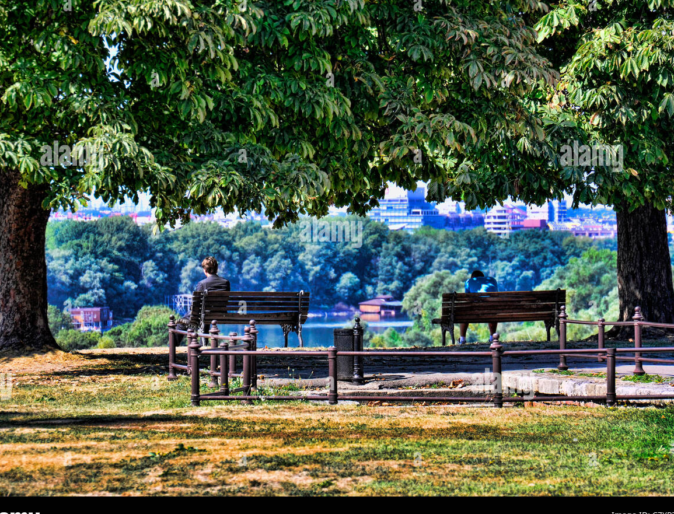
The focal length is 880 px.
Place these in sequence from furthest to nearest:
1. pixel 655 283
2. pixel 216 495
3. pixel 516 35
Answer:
pixel 655 283
pixel 516 35
pixel 216 495

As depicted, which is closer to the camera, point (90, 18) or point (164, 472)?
point (164, 472)

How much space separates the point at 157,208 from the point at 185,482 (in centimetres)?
889

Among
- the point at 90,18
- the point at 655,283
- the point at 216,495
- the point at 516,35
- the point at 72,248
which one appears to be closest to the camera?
the point at 216,495

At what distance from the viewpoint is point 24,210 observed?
16369mm

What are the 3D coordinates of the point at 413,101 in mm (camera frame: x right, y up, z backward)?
(1309, 2658, -15119)

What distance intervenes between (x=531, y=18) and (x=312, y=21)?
8034 mm

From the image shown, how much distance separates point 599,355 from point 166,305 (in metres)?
66.4

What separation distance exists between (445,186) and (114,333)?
165 feet

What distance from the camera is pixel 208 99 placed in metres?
12.7

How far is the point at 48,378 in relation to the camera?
1402 cm

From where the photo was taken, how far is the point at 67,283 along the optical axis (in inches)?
2772

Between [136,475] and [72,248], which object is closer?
[136,475]

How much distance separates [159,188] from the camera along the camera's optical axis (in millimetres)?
12868

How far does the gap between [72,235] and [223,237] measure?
13262 mm

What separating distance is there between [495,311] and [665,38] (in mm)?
6122

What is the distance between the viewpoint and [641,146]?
17471mm

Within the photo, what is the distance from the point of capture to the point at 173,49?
12.9 metres

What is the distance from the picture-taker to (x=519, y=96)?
17363 mm

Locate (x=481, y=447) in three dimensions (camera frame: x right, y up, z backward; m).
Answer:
(1.29, -1.70, -7.88)

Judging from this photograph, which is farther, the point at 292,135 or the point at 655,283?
the point at 655,283

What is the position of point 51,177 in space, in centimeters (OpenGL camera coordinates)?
(-431, 121, -1330)
